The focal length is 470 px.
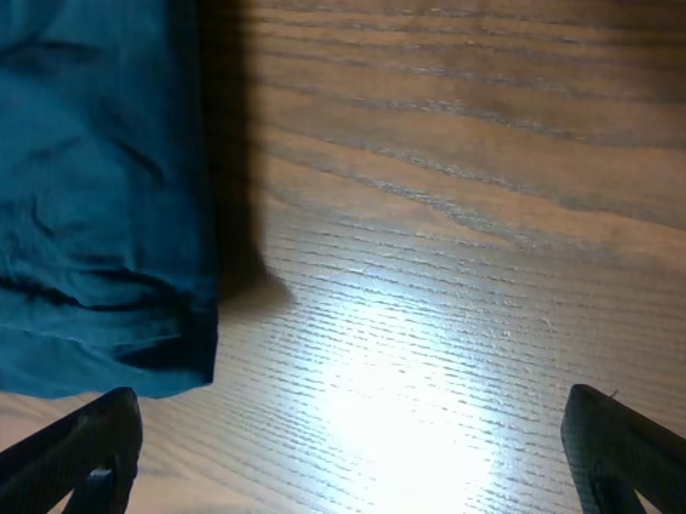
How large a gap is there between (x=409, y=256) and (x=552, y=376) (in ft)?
0.27

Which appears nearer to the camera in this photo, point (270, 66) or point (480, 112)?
point (480, 112)

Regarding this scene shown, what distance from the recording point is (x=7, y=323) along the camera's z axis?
224mm

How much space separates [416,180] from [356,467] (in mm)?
154

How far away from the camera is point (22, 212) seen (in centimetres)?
22.0

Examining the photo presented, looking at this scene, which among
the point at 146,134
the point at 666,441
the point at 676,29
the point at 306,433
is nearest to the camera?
the point at 666,441

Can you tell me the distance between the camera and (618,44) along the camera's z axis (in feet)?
0.56

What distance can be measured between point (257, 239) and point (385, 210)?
6.9 cm

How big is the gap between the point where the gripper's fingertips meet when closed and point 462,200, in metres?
0.13

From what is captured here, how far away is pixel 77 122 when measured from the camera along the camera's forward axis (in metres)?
0.20

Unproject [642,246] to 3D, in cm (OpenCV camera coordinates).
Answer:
(11.8, -0.4, 18.0)

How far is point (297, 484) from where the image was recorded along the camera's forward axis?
263 millimetres

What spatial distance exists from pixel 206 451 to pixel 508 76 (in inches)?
10.32

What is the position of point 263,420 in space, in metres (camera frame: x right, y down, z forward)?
(-0.045, 0.092, 0.263)

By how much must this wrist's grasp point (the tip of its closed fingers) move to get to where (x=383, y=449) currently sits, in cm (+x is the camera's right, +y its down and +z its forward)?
(2.0, 6.5, 14.4)

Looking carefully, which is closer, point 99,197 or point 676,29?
point 676,29

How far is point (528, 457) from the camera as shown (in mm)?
213

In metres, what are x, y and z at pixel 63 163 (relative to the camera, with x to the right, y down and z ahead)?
(-0.127, -0.043, 0.211)

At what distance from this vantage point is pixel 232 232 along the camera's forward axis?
244mm

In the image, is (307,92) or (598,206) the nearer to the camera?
(598,206)

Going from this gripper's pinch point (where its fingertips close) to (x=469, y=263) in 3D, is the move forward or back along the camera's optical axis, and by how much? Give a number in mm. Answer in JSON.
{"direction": "forward", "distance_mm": 110}

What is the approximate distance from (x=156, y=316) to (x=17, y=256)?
78 mm

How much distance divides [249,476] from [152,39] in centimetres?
23.8

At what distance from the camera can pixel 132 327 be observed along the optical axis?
20.6 cm

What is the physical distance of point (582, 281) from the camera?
0.623 ft

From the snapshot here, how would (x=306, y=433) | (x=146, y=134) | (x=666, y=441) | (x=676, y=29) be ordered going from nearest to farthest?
(x=666, y=441) < (x=676, y=29) < (x=146, y=134) < (x=306, y=433)

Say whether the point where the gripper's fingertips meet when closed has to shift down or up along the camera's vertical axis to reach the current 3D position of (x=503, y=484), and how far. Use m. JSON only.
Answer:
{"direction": "down", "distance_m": 0.075}
